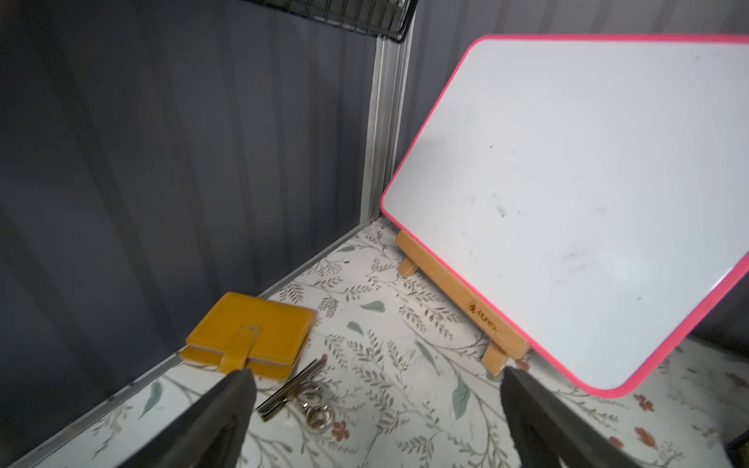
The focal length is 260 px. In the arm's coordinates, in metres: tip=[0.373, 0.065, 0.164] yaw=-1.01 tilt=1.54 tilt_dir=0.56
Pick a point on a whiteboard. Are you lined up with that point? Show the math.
Whiteboard: pixel (567, 202)
Going straight down, the gripper lands: below the image
Error right in the image ≈ 0.187 m
Error up in the image ≈ 0.178 m
Image right, in the arm's axes = (cos(yaw), sin(yaw)) = (cos(-1.01), sin(-1.01)) = (0.532, -0.847)
Image up, in the arm's axes = (-sin(yaw), cos(yaw)) = (0.847, 0.532)
Move = error right × image right + error up × image up = 0.187 × (0.532, -0.847) + 0.178 × (0.847, 0.532) = (0.250, -0.064) m
New position = tip + move = (0.373, 0.065) + (0.250, -0.064) = (0.623, 0.001) m
Distance to move = √(0.250² + (-0.064)²) = 0.258 m
Lined up (within 0.02 m)? 0.258 ≥ 0.02, so no
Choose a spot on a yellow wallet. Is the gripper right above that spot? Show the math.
Yellow wallet: pixel (251, 335)
Going straight down, the gripper lands: below the image
Error right in the image ≈ -0.104 m
Error up in the image ≈ 0.122 m
Image right, in the arm's axes = (cos(yaw), sin(yaw)) = (cos(-1.01), sin(-1.01)) = (0.532, -0.847)
Image up, in the arm's axes = (-sin(yaw), cos(yaw)) = (0.847, 0.532)
Move = error right × image right + error up × image up = -0.104 × (0.532, -0.847) + 0.122 × (0.847, 0.532) = (0.048, 0.153) m
New position = tip + move = (0.373, 0.065) + (0.048, 0.153) = (0.421, 0.218) m
Distance to move = √(0.048² + 0.153²) = 0.160 m
Lined up (within 0.02 m)? 0.160 ≥ 0.02, so no
